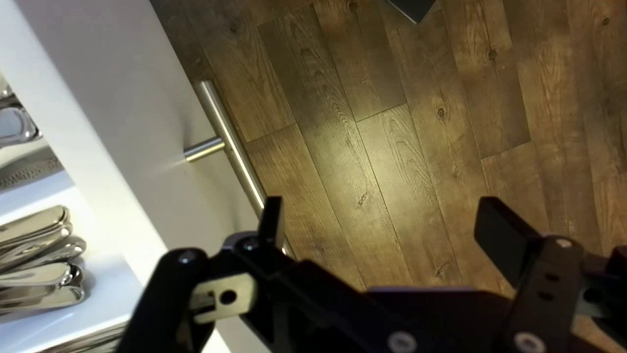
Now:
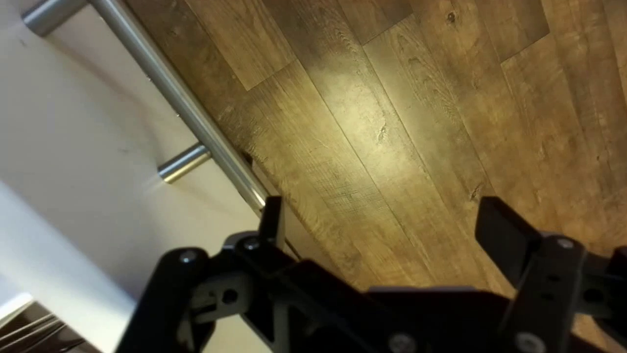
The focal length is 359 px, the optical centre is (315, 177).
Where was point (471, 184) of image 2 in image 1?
[438, 261]
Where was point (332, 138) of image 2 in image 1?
[315, 196]
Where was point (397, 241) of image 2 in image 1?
hidden
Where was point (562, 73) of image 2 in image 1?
[537, 178]
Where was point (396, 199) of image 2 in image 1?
[366, 261]
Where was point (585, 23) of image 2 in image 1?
[565, 138]
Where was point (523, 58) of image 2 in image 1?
[503, 159]
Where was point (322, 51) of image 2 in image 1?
[319, 121]
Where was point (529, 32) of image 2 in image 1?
[511, 137]
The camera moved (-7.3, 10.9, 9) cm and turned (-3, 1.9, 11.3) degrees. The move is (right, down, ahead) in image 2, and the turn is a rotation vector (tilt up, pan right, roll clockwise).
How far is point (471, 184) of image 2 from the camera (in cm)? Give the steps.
Match in image 1: (438, 261)
Lens distortion: small
With the camera's turn undone = (438, 261) rotated by (3, -1.9, -11.3) degrees = (436, 217)
Shift in x = 436 - 471 = -35 px
Pixels from centre = 436 - 315 = 121 px
Depth = (focal length * move right - pixels from centre * move ahead) / shift = (359 * (-7.3) - 121 * 9) / (-35) = (-2620.7 - 1089) / (-35) = -3709.7 / (-35) = 106.0 cm
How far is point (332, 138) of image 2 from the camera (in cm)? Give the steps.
Match in image 1: (315, 196)
Lens distortion: small
With the camera's turn undone = (315, 196) rotated by (3, -1.9, -11.3) degrees = (305, 178)
Shift in y = 178 - 138 = 40 px
Pixels from centre = 178 - 177 = 1 px
Depth = (focal length * move down - pixels from centre * move ahead) / shift = (359 * 10.9 - 1 * 9) / 40 = (3913.1 - 9) / 40 = 3904.1 / 40 = 97.6 cm
